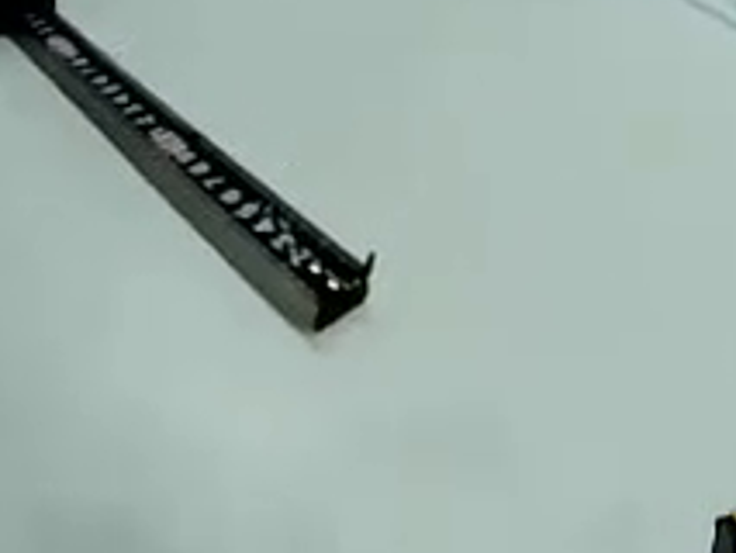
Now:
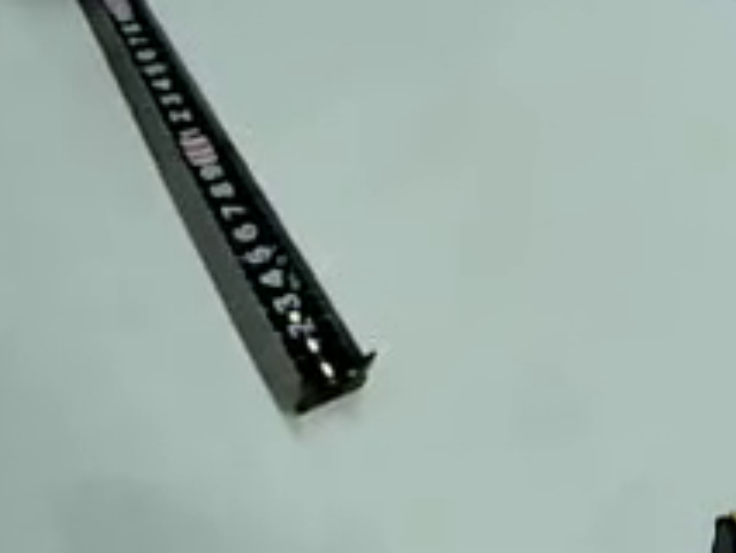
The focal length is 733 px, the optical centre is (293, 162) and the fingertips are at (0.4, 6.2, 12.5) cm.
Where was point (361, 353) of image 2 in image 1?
[360, 264]
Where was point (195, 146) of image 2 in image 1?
[165, 140]
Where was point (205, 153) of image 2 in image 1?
[176, 144]
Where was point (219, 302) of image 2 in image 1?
[216, 256]
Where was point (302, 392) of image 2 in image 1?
[317, 307]
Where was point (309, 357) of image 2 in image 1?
[315, 278]
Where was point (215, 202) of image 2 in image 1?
[197, 178]
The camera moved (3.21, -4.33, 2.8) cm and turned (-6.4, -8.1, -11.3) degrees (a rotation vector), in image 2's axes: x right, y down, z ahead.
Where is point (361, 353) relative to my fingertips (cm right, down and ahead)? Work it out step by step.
In image 1: (360, 264)
Lens distortion: small
Corrected for the turn = (360, 264) rotated by (6.4, 8.1, 11.3) degrees = (451, 205)
Disparity in y = 205 - 353 = -148 px
Pixels from centre = 205 - 162 = 43 px
Depth = (focal length × move down - pixels from centre × move ahead) / disparity = (733 × (-4.33) - 43 × 2.8) / (-148) = (-3173.89 - 120.4) / (-148) = -3294.29 / (-148) = 22.3 cm
Right of the camera ≈ 2.1 cm
Down from the camera ≈ 6.0 cm
From the fingertips = (right, down, depth) - fingertips = (2.1, 6.0, 22.3) - (0.4, 6.2, 12.5) = (1.7, -0.2, 9.8) cm
Between the fingers? no
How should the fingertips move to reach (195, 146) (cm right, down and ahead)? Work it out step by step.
In image 1: (165, 140)
Lens distortion: small
Corrected for the turn = (165, 140) rotated by (6.4, 8.1, 11.3) degrees = (283, 44)
Disparity in y = 44 - 146 = -102 px
Pixels from centre = 44 - 162 = -118 px
Depth = (focal length × move down - pixels from centre × move ahead) / disparity = (733 × (-4.33) - (-118) × 2.8) / (-102) = (-3173.89 - (-330.4)) / (-102) = -2843.49 / (-102) = 27.9 cm
Right of the camera = (x - centre x) × depth / focal length = (195 - 293) × 27.9 / 733 = -3.7 cm
Down from the camera = (y - centre y) × depth / focal length = (146 - 162) × 27.9 / 733 = -0.6 cm
From the fingertips = (right, down, depth) - fingertips = (-3.7, -0.6, 27.9) - (0.4, 6.2, 12.5) = (-4.1, -6.8, 15.4) cm
Between the fingers? no
